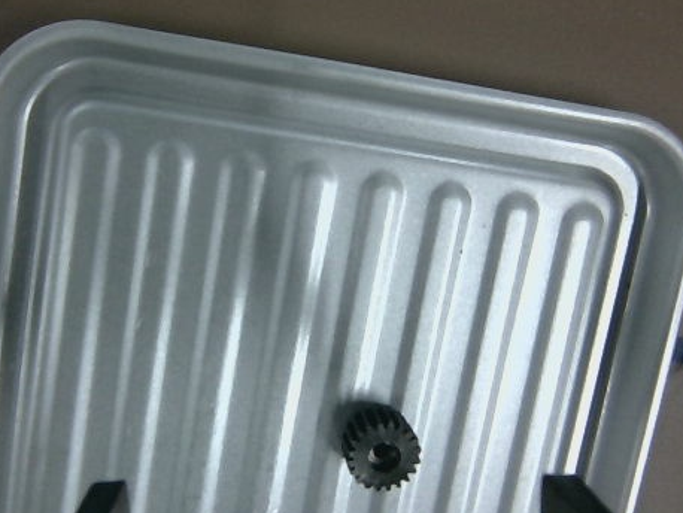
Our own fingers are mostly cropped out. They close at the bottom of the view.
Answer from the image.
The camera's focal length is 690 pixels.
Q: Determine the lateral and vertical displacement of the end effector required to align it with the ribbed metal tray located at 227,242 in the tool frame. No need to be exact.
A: Just 3 cm to the left and 5 cm up.
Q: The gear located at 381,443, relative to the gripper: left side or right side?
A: Going by the photo, right.
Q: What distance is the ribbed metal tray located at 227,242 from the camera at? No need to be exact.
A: It's about 20 cm away.
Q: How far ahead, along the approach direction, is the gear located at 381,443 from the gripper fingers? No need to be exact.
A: Looks like 4 cm.
